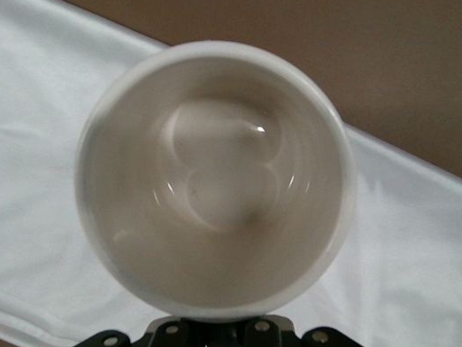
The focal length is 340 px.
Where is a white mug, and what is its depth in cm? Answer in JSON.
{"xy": [215, 174], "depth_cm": 19.6}
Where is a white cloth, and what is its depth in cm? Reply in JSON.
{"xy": [426, 282], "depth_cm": 35.4}
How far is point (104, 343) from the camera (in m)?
0.11
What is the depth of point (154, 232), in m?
0.16
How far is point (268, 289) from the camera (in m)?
0.14
